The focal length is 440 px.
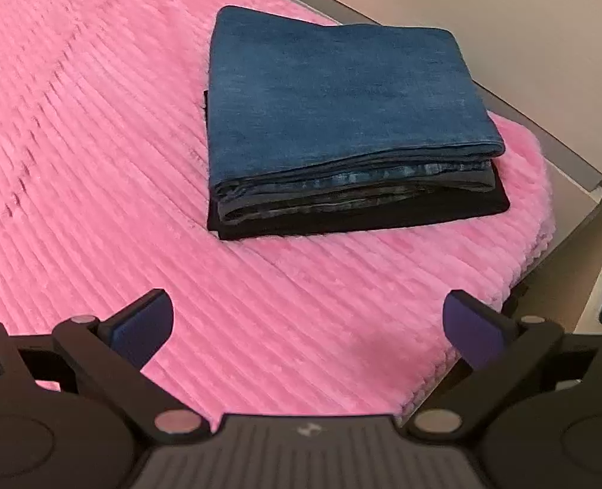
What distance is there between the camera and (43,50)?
622mm

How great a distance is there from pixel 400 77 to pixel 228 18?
8.84 inches

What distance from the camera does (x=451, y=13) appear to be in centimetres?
51.8

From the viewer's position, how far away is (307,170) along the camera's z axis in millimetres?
409

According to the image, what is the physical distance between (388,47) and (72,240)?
43.7cm

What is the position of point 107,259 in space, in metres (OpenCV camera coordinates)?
(-0.214, 0.021, 0.462)

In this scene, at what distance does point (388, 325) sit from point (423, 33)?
349mm

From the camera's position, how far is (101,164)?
51.8 cm

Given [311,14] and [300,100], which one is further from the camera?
[311,14]

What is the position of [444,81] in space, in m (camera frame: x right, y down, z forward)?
(0.166, -0.185, 0.468)

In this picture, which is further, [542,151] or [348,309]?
[542,151]

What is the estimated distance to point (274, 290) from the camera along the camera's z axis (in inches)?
17.72

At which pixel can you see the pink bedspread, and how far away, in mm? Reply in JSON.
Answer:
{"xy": [20, 166], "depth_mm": 512}

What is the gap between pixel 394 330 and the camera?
43.7 centimetres

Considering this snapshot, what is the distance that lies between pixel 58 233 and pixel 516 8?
2.046ft

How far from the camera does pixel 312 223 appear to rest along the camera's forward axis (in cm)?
46.5

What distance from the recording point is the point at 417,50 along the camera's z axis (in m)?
0.481

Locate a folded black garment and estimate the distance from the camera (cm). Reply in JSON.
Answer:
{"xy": [365, 216], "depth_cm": 47.1}

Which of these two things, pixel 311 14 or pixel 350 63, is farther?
pixel 311 14
